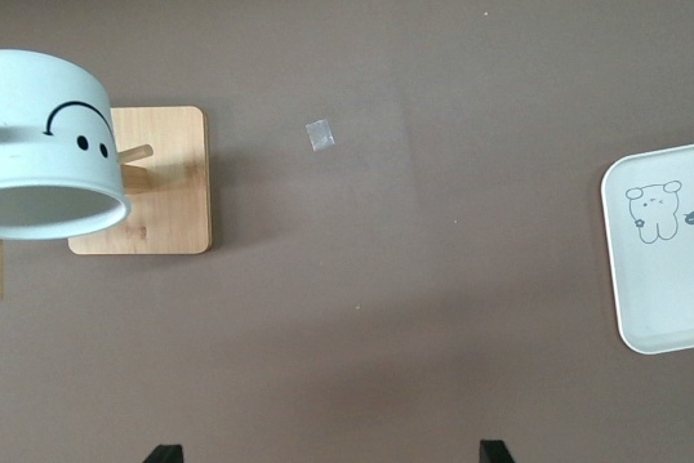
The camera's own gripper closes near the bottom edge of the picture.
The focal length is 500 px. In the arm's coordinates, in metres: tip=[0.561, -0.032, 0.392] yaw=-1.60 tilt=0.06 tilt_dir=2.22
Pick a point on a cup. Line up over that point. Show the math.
Cup: at (34, 143)
Going straight down, the gripper lands at: (375, 275)
Gap right in the image: about -0.173 m
Gap up in the image: about 0.117 m
Image right, in the arm's axes = (cos(yaw), sin(yaw)) = (cos(-1.60), sin(-1.60)) = (-0.029, -1.000)
Image up, in the arm's axes = (-sin(yaw), cos(yaw)) = (1.000, -0.029)
Move = gap right * image right + gap up * image up = -0.173 * (-0.029, -1.000) + 0.117 * (1.000, -0.029) = (0.122, 0.170) m
Goal = tip + move = (0.561, -0.032) + (0.122, 0.170) = (0.683, 0.138) m
Distance to move = sqrt(0.122^2 + 0.170^2) = 0.209 m
Lined up already (within 0.02 m)? 0.209 >= 0.02, so no
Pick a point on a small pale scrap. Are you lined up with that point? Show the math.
Small pale scrap: at (320, 136)
Going straight down, the gripper lands at: (375, 275)
Gap right in the image: about -0.057 m
Gap up in the image: about 0.153 m
Image right, in the arm's axes = (cos(yaw), sin(yaw)) = (cos(-1.60), sin(-1.60)) = (-0.029, -1.000)
Image up, in the arm's axes = (-sin(yaw), cos(yaw)) = (1.000, -0.029)
Move = gap right * image right + gap up * image up = -0.057 * (-0.029, -1.000) + 0.153 * (1.000, -0.029) = (0.155, 0.053) m
Goal = tip + move = (0.561, -0.032) + (0.155, 0.053) = (0.716, 0.021) m
Distance to move = sqrt(0.155^2 + 0.053^2) = 0.164 m
Lined up (within 0.02 m)? 0.164 >= 0.02, so no
